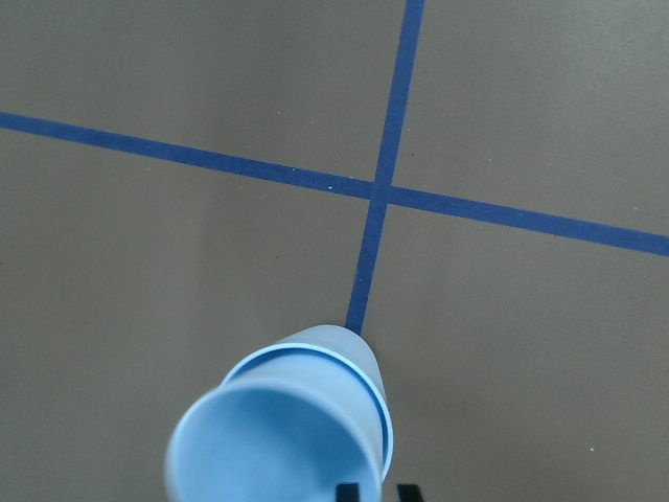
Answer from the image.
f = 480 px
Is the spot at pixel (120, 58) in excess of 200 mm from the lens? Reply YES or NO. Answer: YES
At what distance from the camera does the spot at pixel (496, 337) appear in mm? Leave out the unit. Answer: 265
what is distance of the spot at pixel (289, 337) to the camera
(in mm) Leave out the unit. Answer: 265
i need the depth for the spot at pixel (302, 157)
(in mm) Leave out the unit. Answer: 278
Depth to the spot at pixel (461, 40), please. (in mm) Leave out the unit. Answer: 259
